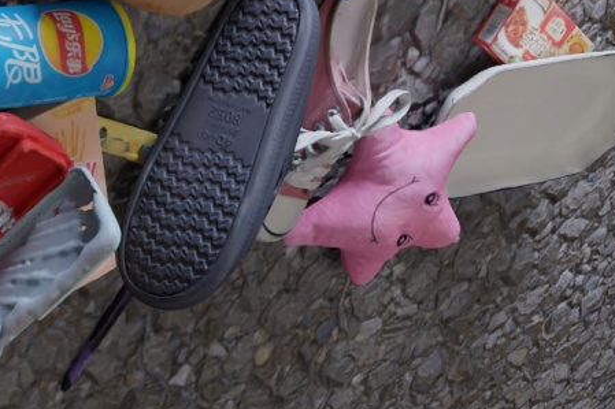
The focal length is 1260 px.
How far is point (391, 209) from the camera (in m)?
1.105
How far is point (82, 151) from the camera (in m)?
0.905
